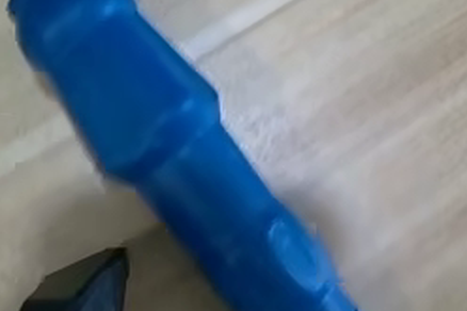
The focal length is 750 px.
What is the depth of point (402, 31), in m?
0.139
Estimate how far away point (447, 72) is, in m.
0.140
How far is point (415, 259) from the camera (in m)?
0.138
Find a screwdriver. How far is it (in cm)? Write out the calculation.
Position in the image: (206, 206)
Edges: (218, 292), (308, 228)
Apparent size = √((308 - 218)² + (292 - 228)²) = 110 px
True size ≈ 1.8 cm
Depth = focal length · true size / apparent size = 750 · 1.8 / 110 = 12.3 cm
